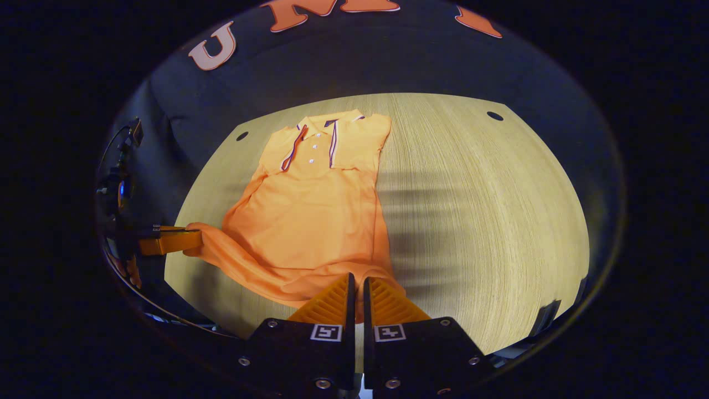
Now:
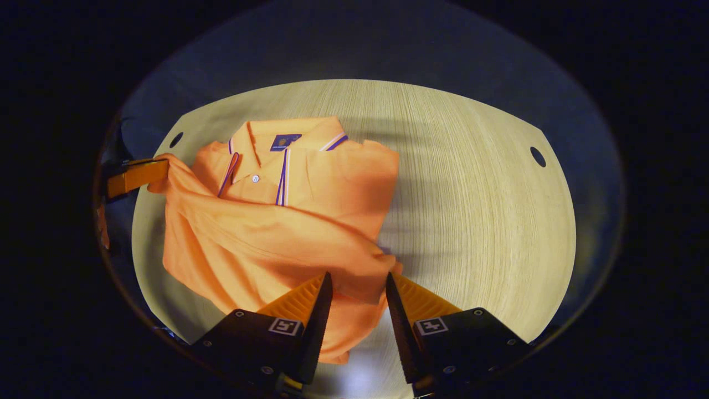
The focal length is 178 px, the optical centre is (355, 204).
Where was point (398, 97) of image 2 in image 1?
[390, 100]
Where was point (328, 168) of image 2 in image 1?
[356, 126]
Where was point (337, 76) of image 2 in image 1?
[353, 94]
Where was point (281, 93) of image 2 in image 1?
[321, 105]
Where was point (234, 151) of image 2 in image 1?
[302, 128]
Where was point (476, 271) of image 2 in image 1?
[445, 156]
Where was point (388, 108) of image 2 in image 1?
[384, 105]
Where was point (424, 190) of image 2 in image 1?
[404, 130]
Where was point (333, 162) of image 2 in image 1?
[358, 124]
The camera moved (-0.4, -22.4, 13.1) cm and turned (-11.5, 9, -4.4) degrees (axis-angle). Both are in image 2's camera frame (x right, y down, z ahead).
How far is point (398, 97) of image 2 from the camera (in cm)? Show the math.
Same point in image 1: (390, 100)
Lens distortion: too large to triangulate
Estimated depth ~ 24.9 cm
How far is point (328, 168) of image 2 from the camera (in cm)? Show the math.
Same point in image 1: (356, 126)
Lens distortion: too large to triangulate
Estimated depth ~ 18.4 cm
